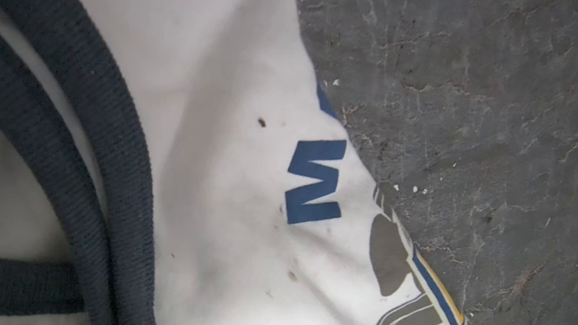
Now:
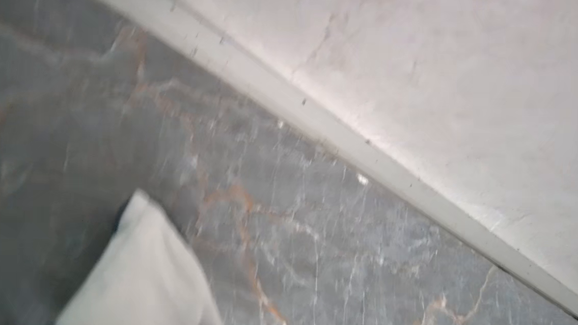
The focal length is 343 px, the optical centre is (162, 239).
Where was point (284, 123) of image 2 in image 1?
out of view
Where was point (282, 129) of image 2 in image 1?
out of view
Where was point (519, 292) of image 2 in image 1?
out of view
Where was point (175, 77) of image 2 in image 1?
out of view
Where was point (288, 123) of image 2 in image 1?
out of view
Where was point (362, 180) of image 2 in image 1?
out of view
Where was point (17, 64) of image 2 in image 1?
out of view
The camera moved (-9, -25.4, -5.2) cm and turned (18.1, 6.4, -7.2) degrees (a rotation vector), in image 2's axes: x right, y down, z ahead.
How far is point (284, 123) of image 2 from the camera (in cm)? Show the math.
Match in image 1: out of view, so can't triangulate
Depth by eye ≈ 16.0 cm
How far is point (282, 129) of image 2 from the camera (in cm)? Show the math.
Match in image 1: out of view, so can't triangulate
Depth by eye ≈ 15.9 cm
